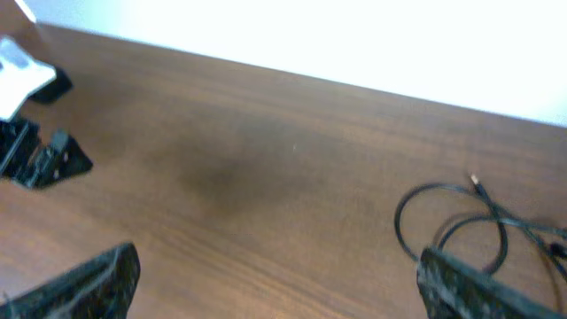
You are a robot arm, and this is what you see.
**Question:** what depth is pixel (x=265, y=123) at
(A) 53.2 cm
(B) 37.2 cm
**Answer:** (A)

**Question:** Using depth, how far is pixel (x=49, y=107) from pixel (x=265, y=123)?
(A) 46.8 cm
(B) 31.2 cm
**Answer:** (A)

**Question:** For the log: distance between pixel (x=130, y=231) and pixel (x=32, y=153)?
(A) 16.3 cm
(B) 7.7 cm
**Answer:** (A)

**Question:** What is the distance between the camera and pixel (x=98, y=143)?
(A) 90.4 cm
(B) 154.8 cm
(C) 52.8 cm
**Answer:** (C)

**Question:** What depth does the camera see pixel (x=198, y=99) at?
(A) 58.5 cm
(B) 27.7 cm
(C) 13.2 cm
(D) 6.2 cm
**Answer:** (A)

**Question:** What's the depth of pixel (x=130, y=231) in this frame?
(A) 88.1 cm
(B) 41.5 cm
**Answer:** (B)

